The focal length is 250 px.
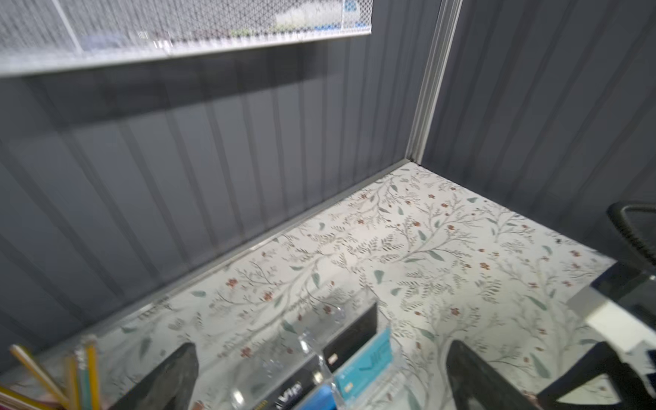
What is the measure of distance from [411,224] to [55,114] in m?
0.600

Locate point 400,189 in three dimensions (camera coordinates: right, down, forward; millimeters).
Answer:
(194, -39, 682)

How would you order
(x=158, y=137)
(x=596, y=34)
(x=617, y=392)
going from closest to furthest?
(x=617, y=392)
(x=158, y=137)
(x=596, y=34)

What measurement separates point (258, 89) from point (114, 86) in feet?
0.626

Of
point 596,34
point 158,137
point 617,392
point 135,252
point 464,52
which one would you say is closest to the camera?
point 617,392

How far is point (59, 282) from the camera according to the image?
13.98 inches

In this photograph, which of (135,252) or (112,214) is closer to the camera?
(112,214)

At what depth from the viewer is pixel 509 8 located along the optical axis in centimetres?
54.1

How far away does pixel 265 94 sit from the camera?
0.432 m

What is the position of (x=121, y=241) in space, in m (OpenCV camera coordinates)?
(-0.328, 0.055, 0.386)

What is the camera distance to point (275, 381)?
250 millimetres

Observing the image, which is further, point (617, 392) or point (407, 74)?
point (407, 74)

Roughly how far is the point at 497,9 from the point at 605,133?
0.315m

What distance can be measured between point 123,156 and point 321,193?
414 mm

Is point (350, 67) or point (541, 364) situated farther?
point (350, 67)

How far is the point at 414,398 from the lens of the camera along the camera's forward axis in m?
0.330

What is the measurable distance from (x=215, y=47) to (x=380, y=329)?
14.19 inches

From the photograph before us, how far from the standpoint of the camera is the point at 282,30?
0.290 metres

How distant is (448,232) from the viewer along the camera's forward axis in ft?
1.843

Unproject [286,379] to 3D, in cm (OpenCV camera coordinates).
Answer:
(-4.4, 16.8, 25.3)

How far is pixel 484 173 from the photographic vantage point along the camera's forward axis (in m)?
0.698

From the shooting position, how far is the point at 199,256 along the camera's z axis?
0.496 meters

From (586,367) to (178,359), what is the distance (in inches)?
12.78
